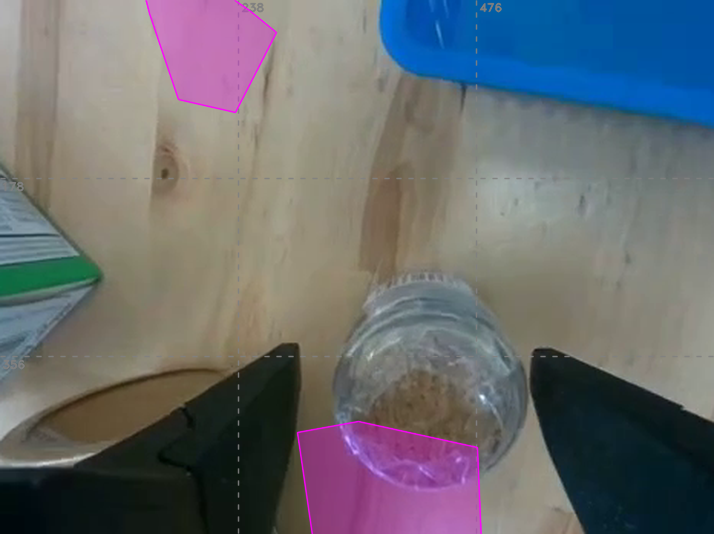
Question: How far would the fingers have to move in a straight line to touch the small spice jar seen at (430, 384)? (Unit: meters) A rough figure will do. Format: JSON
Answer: {"result_m": 0.02}

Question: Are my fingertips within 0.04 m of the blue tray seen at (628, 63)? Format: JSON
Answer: {"result": false}

